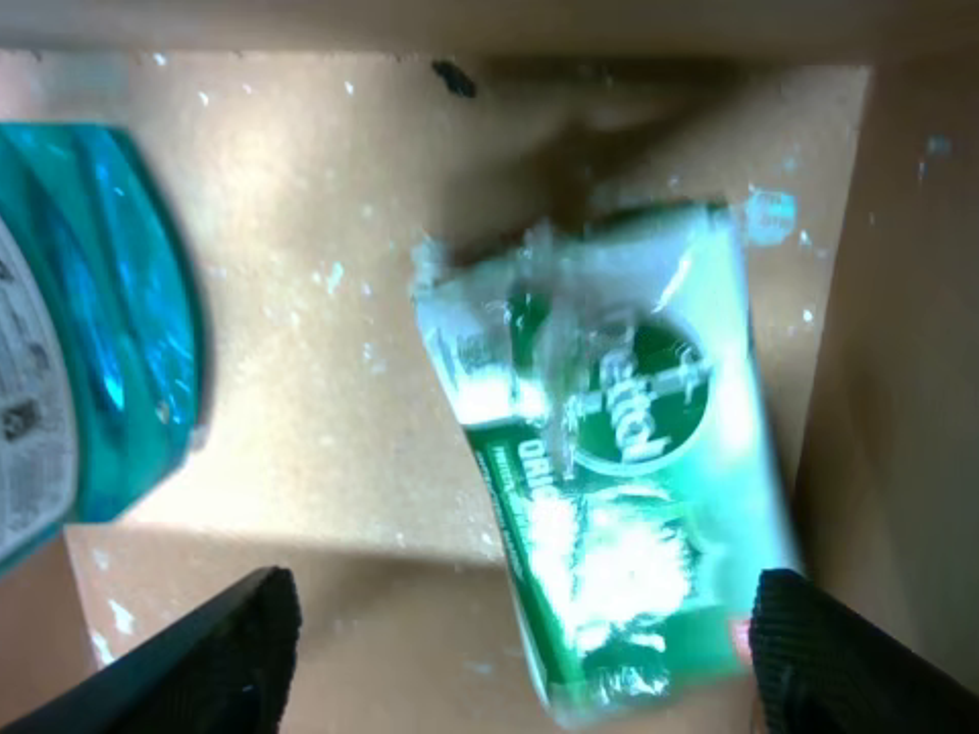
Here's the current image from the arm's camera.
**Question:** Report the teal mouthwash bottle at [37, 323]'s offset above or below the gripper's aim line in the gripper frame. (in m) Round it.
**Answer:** up by 0.03

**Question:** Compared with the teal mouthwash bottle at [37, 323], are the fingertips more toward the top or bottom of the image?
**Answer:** bottom

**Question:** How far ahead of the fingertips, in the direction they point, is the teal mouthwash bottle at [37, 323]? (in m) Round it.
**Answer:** 0.03

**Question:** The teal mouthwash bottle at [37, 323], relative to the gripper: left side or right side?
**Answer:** left

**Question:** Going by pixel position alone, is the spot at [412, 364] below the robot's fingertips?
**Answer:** no

